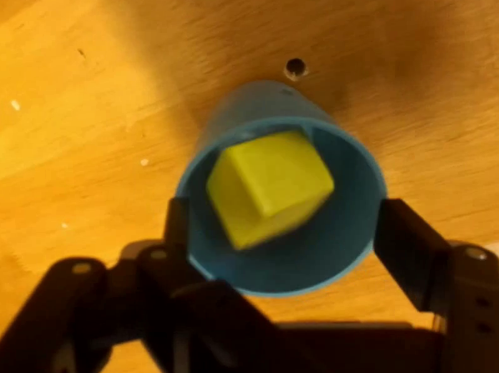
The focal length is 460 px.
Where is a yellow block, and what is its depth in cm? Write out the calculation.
Pixel: (270, 181)
Endpoints: (214, 208), (323, 162)
Span in the image = sqrt((323 - 214)^2 + (208 - 162)^2) = 118 px
Actual span ≈ 4.5 cm
Distance = focal length * actual span / span in the image = 460 * 4.5 / 118 = 17.5 cm
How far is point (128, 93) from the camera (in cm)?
24.8
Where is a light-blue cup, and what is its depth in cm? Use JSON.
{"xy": [298, 262], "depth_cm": 18.8}
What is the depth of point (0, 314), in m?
0.381
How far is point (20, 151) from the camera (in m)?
0.284
